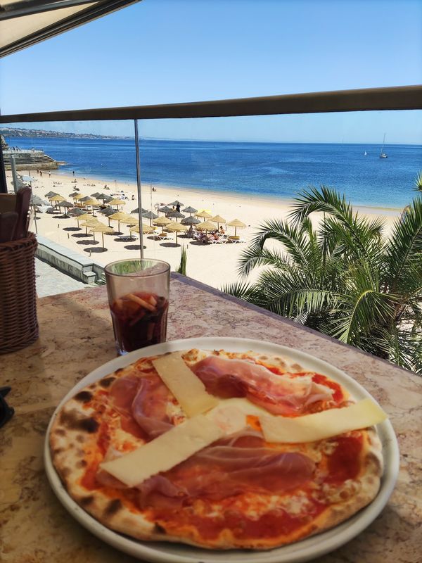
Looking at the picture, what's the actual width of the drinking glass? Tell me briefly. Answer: That'd be about 0.073 meters.
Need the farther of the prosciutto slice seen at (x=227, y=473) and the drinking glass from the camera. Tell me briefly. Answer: It's the drinking glass.
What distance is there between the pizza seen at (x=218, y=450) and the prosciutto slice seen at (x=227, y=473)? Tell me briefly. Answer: That's roughly 0.022 meters.
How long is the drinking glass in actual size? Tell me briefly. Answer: Somewhere around 0.111 meters.
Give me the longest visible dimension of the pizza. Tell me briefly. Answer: Looks like 0.288 meters.
